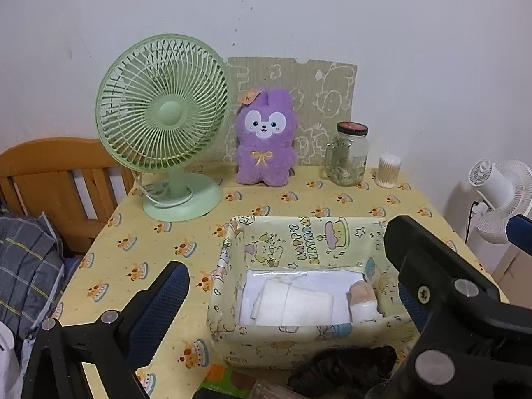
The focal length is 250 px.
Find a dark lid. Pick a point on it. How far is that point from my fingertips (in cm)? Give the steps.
Where the fingertips would meet: pixel (292, 257), depth ~ 13.1 cm
Dark lid: pixel (347, 127), depth ~ 53.3 cm
Ahead = object depth - fingertip depth = 53.3 - 13.1 = 40.2 cm
Right of the fingertips ~ 12.1 cm
Down from the fingertips ~ -17.4 cm
Distance = sqrt(ahead**2 + right**2 + down**2) = sqrt(40.2**2 + 12.1**2 + (-17.4)**2) = 45.4 cm
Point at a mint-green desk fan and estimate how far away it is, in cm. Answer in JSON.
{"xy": [162, 105], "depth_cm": 29.4}
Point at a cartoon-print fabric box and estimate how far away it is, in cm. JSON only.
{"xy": [256, 242], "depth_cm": 30.8}
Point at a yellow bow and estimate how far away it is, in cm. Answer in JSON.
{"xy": [259, 155], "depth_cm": 53.4}
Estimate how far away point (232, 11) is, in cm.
46.3
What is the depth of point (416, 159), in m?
0.70
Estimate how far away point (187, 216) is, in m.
0.44
